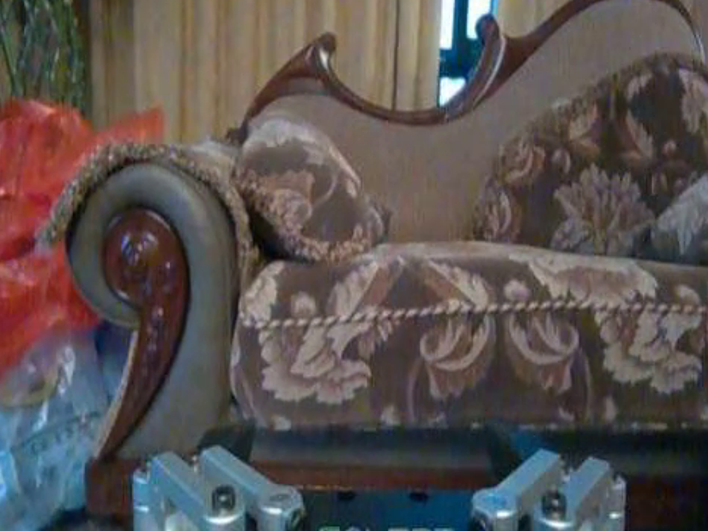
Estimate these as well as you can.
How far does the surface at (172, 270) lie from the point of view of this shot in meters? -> About 0.89 metres
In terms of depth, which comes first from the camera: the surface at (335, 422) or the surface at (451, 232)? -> The surface at (335, 422)
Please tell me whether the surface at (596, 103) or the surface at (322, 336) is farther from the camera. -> The surface at (596, 103)
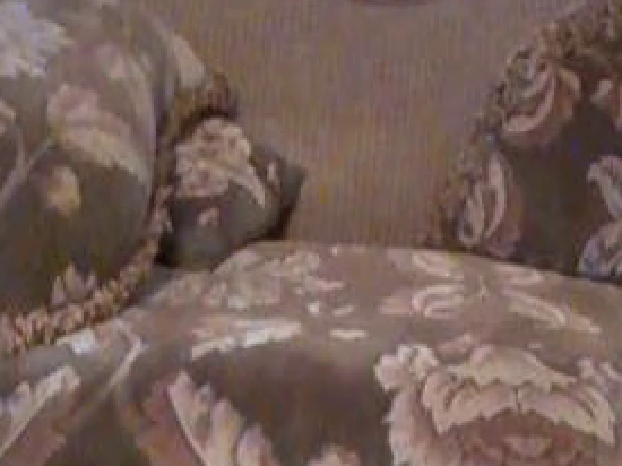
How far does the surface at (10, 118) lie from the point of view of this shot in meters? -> About 0.80 metres
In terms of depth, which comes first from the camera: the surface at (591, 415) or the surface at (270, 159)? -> The surface at (591, 415)
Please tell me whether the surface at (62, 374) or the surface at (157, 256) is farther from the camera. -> The surface at (157, 256)
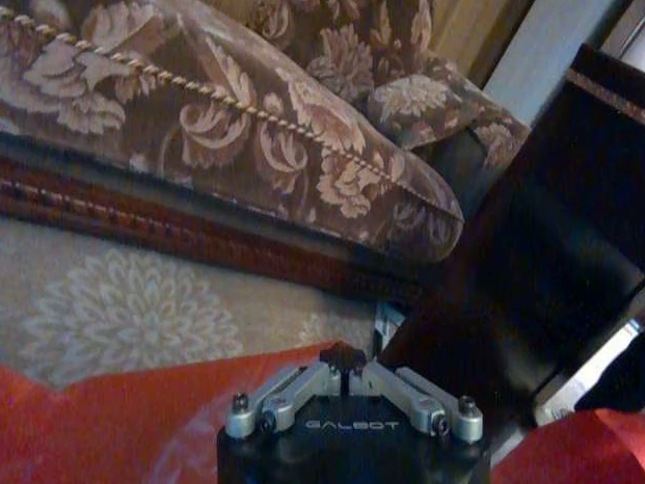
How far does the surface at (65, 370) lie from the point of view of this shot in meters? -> About 0.63 metres
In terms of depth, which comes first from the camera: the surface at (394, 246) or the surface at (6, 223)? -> The surface at (6, 223)
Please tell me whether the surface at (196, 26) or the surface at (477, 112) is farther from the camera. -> The surface at (477, 112)
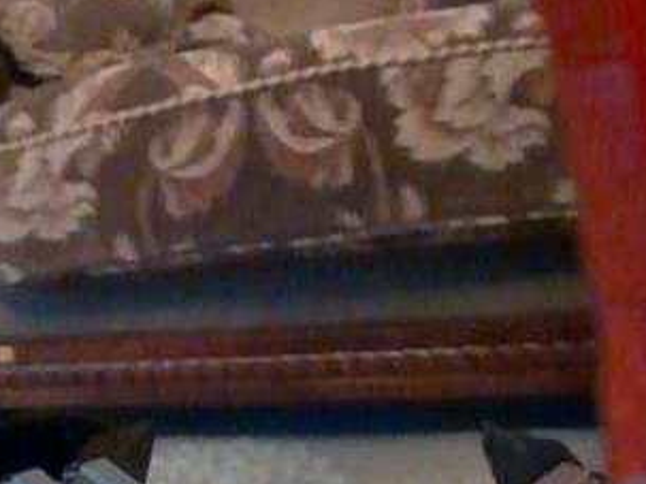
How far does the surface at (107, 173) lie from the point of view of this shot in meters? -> About 0.94 metres
